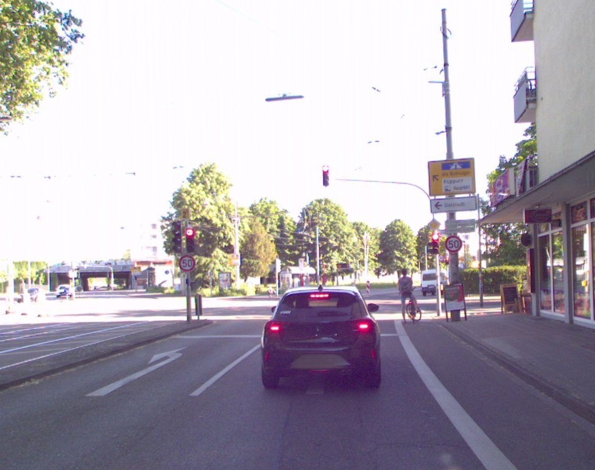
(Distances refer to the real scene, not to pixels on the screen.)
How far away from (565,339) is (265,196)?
6995 centimetres

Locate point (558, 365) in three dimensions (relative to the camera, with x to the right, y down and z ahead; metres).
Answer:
(3.98, 1.96, 7.53)

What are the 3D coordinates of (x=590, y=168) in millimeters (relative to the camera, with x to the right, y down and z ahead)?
(5290, -1165, 9176)

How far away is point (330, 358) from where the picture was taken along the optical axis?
22.6ft

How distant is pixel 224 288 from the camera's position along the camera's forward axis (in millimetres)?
56851

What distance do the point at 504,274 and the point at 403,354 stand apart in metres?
28.0

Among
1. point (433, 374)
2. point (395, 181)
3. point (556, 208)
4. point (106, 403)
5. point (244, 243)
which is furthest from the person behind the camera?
point (244, 243)

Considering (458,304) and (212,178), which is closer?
(458,304)

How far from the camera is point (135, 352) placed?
11356 mm

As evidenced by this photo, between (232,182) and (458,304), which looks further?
(232,182)

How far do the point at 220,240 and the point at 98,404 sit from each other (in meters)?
55.1

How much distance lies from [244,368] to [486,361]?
4.30m

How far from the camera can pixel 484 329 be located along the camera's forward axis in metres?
13.0

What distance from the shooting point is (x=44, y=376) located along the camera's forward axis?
8531 millimetres

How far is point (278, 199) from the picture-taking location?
7894 centimetres

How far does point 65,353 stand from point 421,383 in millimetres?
7770

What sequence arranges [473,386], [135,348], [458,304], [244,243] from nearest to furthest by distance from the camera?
[473,386], [135,348], [458,304], [244,243]

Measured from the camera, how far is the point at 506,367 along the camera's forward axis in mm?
8307

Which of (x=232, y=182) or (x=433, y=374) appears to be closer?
(x=433, y=374)

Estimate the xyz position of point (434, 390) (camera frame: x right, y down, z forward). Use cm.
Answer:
(189, 210, 684)

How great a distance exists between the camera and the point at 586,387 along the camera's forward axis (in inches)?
241

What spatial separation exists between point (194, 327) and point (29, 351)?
5293mm

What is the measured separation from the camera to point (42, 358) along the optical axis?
1092 centimetres
